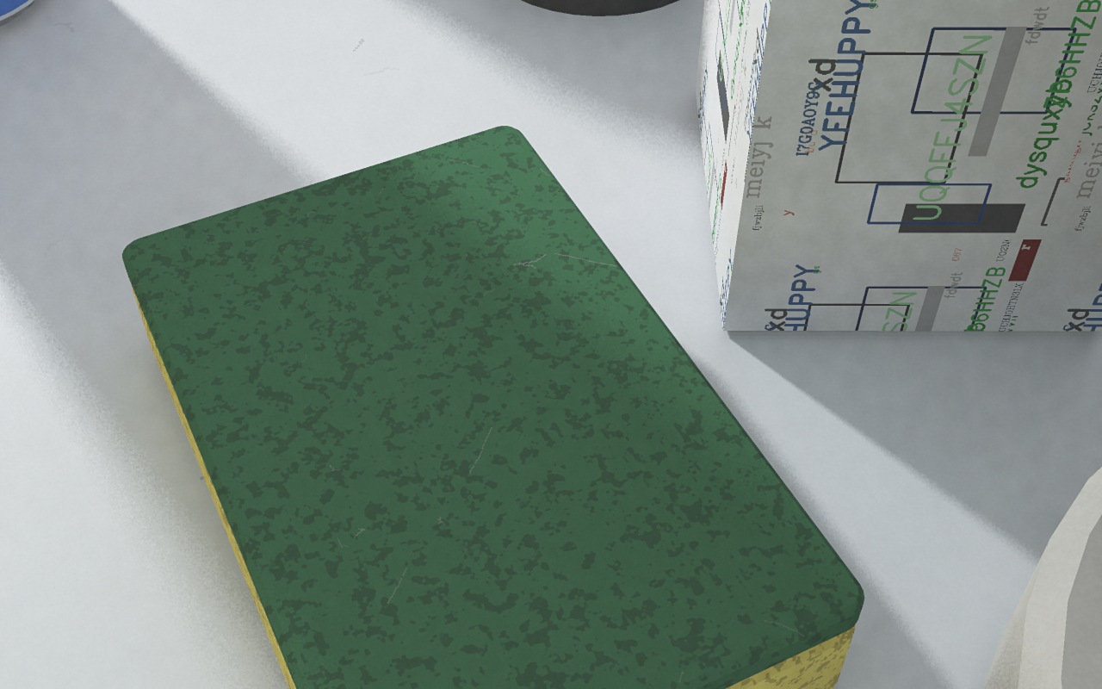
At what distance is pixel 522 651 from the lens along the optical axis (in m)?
0.177

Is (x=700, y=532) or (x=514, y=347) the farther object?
(x=514, y=347)

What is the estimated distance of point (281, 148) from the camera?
0.281 meters

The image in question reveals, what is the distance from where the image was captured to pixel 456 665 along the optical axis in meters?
0.176

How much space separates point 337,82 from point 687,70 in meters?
0.076

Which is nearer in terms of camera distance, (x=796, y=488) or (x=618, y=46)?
(x=796, y=488)

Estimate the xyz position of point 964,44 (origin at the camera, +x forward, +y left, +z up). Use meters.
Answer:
(0.200, -0.061, 0.044)

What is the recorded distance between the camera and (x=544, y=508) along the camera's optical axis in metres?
0.192

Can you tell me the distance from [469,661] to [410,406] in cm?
4.4

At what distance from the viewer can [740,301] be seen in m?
0.241

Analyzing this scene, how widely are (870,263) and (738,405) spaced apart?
0.033 metres

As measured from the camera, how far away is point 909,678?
20.2cm

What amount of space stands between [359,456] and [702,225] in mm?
98

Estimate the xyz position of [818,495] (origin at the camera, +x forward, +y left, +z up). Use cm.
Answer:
(22.4, -4.4, -2.5)

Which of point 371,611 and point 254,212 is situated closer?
point 371,611

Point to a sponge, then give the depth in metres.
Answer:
[476,444], 0.199 metres

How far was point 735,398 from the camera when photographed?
23.7 centimetres

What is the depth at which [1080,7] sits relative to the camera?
7.69 inches
